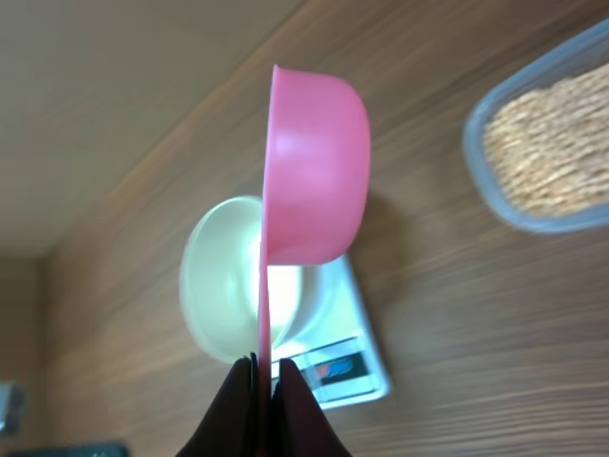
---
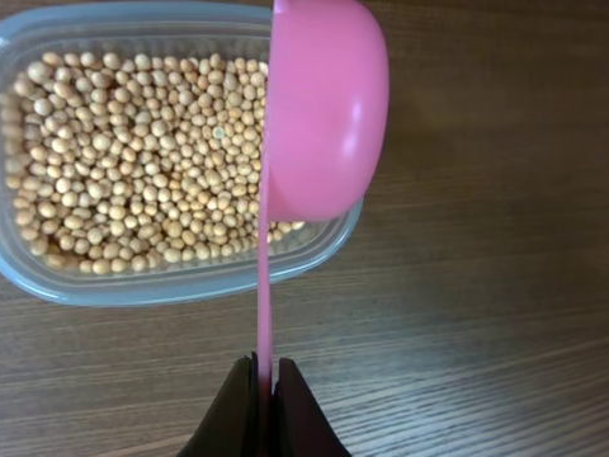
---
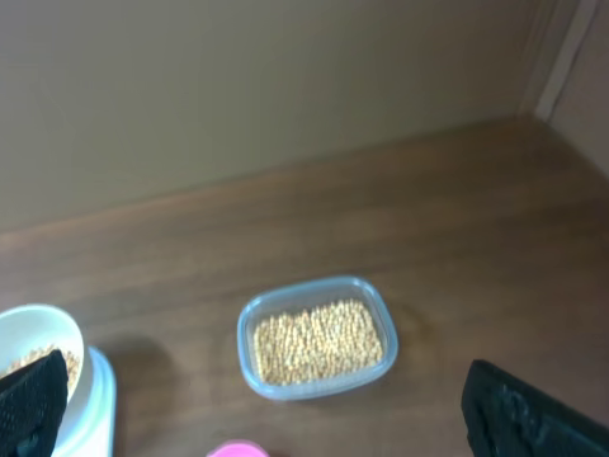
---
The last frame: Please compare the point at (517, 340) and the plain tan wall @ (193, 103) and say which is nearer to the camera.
The point at (517, 340).
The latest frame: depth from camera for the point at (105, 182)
Approx. 64.4 centimeters.
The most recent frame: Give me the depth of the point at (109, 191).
Approx. 65.8 centimeters.
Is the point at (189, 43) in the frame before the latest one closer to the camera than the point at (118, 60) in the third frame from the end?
Yes.
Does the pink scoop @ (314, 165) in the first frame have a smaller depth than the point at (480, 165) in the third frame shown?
Yes.
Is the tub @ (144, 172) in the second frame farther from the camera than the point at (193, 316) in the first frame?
No.
